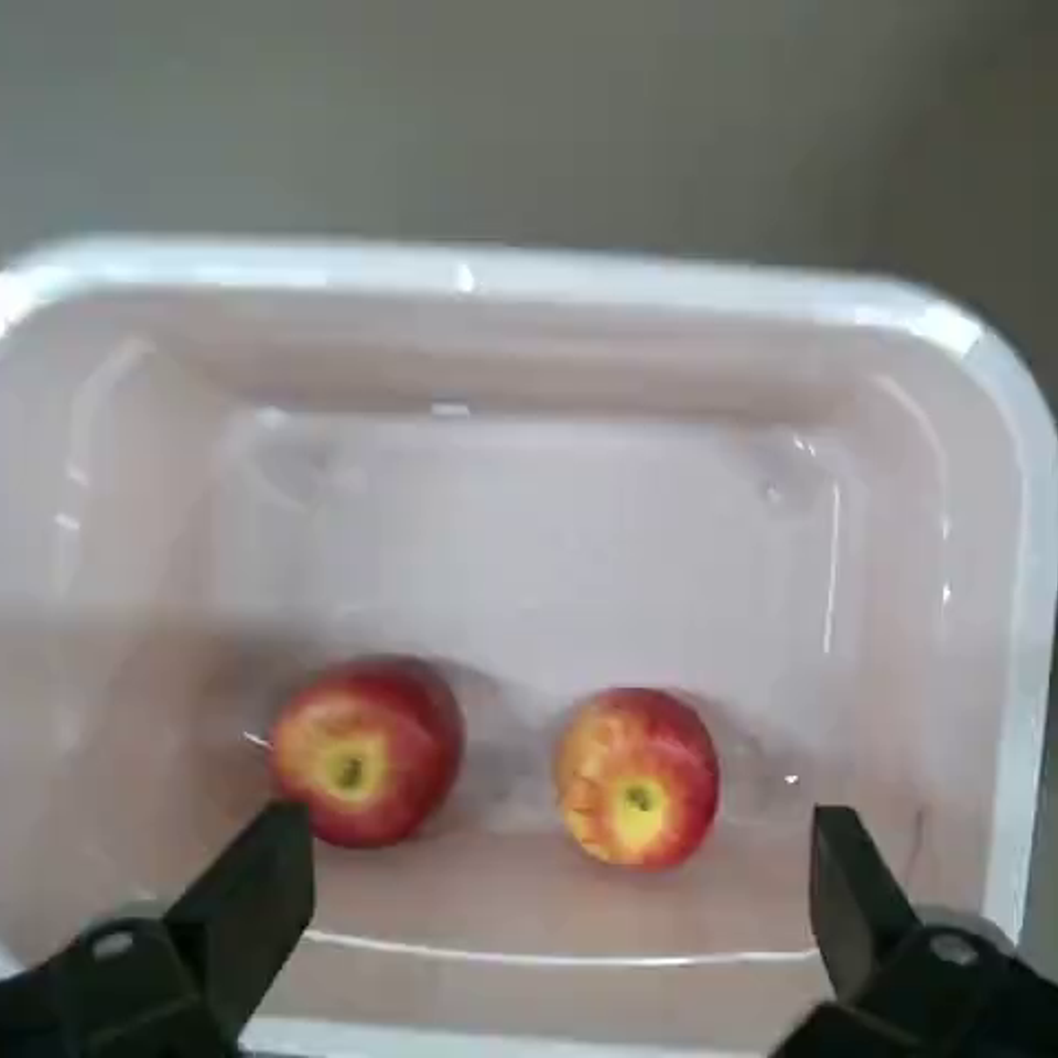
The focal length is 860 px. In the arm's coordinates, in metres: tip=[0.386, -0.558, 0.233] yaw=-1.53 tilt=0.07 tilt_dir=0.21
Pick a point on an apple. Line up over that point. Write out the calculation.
Apple: at (635, 761)
Going straight down, the gripper lands at: (608, 624)
Error right in the picture ≈ 0.012 m
Error up in the picture ≈ -0.043 m
Picture right, in the arm's axes = (cos(yaw), sin(yaw)) = (cos(-1.53), sin(-1.53)) = (0.041, -0.999)
Picture up, in the arm's axes = (-sin(yaw), cos(yaw)) = (0.999, 0.041)
Move = error right × picture right + error up × picture up = 0.012 × (0.041, -0.999) + (-0.043) × (0.999, 0.041) = (-0.042, -0.014) m
Target = tip + move = (0.386, -0.558) + (-0.042, -0.014) = (0.344, -0.572) m
Length of the move = √((-0.042)² + (-0.014)²) = 0.044 m
Lined up before the move (within 0.02 m)? 0.044 ≥ 0.02, so no
